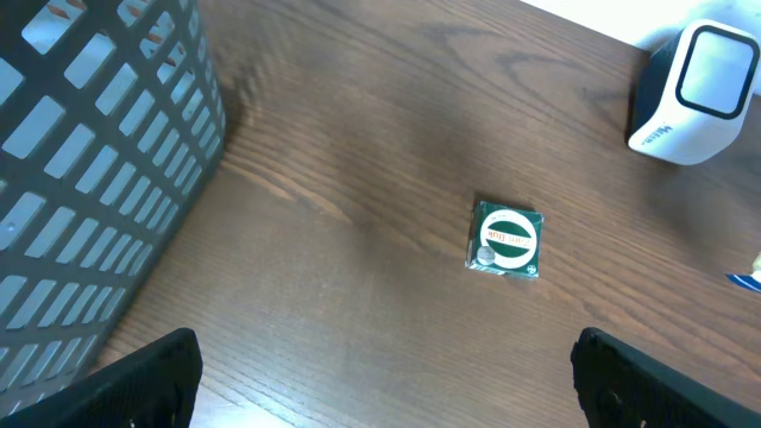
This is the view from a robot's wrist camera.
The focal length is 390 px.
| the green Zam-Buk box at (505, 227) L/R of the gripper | right |
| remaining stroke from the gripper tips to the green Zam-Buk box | 25.3 cm |
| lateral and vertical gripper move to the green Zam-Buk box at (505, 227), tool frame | 11.6 cm right and 10.0 cm down |
